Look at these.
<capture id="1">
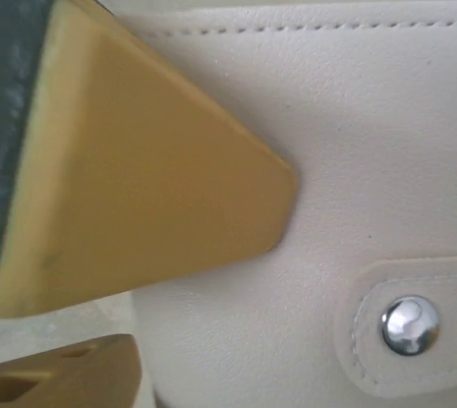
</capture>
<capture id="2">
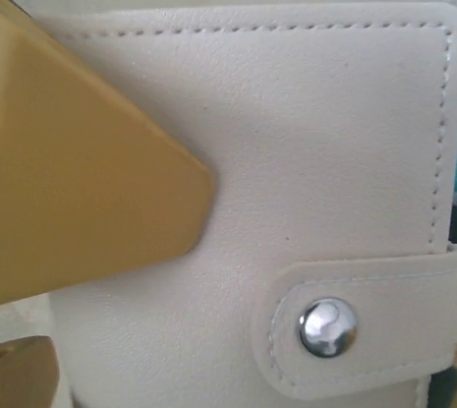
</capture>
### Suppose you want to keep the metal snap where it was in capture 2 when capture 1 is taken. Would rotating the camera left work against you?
yes

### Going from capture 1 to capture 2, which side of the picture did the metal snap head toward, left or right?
left

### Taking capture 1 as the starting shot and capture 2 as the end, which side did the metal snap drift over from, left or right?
right

